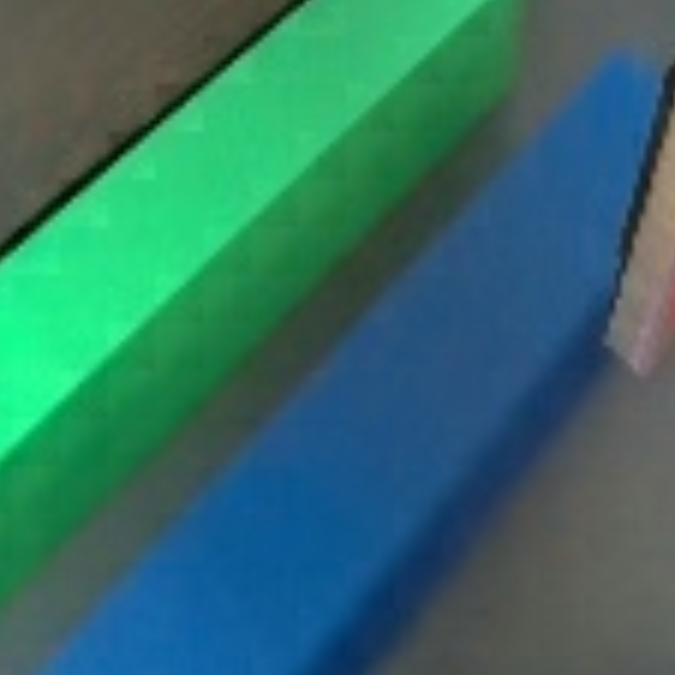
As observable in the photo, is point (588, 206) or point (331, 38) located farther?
point (331, 38)

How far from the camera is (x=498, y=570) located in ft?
0.749

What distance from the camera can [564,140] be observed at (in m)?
0.239

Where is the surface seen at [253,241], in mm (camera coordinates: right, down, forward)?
(-21, -18, 238)

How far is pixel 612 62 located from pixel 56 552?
175 mm

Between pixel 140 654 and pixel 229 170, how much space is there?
0.317ft

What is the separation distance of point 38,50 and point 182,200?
0.229 feet

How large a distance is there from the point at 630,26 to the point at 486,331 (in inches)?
5.52

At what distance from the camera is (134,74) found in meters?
0.287

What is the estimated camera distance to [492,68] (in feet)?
0.943

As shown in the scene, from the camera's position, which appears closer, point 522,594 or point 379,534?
point 379,534

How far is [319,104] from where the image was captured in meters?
0.250

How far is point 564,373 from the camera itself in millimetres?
222

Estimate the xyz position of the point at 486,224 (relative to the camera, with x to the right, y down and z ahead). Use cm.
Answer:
(3.7, -2.1, 22.8)

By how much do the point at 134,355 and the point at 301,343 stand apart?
2.07 inches

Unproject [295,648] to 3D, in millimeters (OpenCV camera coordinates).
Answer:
(-8, 45, 184)

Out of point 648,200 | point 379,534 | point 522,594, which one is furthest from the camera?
point 522,594

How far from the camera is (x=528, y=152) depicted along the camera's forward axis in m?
0.238

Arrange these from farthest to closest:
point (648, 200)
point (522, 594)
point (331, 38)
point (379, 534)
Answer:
point (331, 38), point (522, 594), point (379, 534), point (648, 200)

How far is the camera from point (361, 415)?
0.206 metres

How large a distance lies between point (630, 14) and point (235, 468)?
194 mm

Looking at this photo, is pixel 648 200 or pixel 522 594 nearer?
pixel 648 200

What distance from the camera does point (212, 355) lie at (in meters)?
0.248
